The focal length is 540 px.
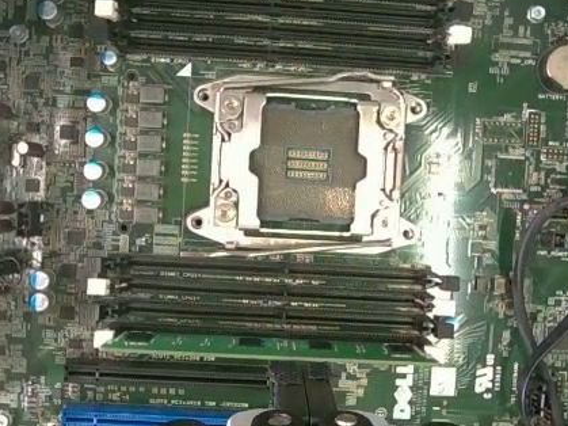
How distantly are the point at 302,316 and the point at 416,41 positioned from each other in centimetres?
13.2

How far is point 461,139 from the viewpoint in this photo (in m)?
0.242

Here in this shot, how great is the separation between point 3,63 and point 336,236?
0.166 metres

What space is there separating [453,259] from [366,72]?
93 mm

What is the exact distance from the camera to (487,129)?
0.243m

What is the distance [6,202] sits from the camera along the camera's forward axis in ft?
0.746

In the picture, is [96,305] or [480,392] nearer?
[96,305]

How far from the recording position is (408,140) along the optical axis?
0.240 meters

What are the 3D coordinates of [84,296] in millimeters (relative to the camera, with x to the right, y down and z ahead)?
(-89, 37, 237)

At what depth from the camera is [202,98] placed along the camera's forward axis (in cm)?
23.8

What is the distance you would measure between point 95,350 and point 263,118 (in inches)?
5.05

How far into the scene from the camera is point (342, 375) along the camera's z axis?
0.243 metres

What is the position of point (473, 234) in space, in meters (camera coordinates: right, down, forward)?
(0.087, 0.010, 0.244)

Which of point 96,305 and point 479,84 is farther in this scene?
point 479,84

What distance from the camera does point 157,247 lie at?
238 mm

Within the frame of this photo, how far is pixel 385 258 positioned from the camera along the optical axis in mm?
241

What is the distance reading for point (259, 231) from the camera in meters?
0.237

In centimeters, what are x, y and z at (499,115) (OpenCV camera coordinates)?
(9.8, -4.4, 24.3)

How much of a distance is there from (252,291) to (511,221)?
12.2 cm

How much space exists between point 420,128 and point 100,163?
0.142 metres
